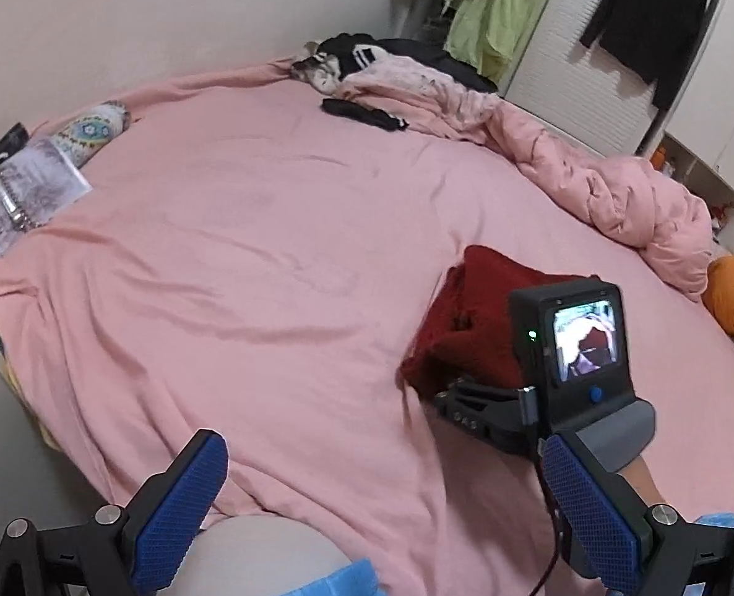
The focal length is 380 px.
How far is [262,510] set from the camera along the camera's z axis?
0.649ft

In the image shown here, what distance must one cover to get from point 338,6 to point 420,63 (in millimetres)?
372

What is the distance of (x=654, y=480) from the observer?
316 mm

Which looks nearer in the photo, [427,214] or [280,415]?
[280,415]

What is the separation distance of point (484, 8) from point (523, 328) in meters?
1.551

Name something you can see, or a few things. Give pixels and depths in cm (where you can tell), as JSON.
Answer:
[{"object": "bunched pink duvet", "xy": [601, 180], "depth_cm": 84.3}, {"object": "sweater", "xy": [477, 324]}]

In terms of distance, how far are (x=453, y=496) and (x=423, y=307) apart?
0.212m

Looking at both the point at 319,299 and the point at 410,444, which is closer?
the point at 410,444

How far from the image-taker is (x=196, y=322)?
310 mm

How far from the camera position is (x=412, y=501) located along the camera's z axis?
0.796ft

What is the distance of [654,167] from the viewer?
4.334 ft

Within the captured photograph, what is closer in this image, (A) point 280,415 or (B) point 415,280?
(A) point 280,415

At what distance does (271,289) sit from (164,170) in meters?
0.276

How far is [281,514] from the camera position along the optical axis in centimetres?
20.0

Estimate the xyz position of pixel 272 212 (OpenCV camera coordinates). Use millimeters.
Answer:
(-122, -110, 472)

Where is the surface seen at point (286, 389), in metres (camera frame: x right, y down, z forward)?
(-0.064, 0.072, 0.288)

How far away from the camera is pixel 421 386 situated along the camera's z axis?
0.320 m

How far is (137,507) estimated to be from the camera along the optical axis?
64mm
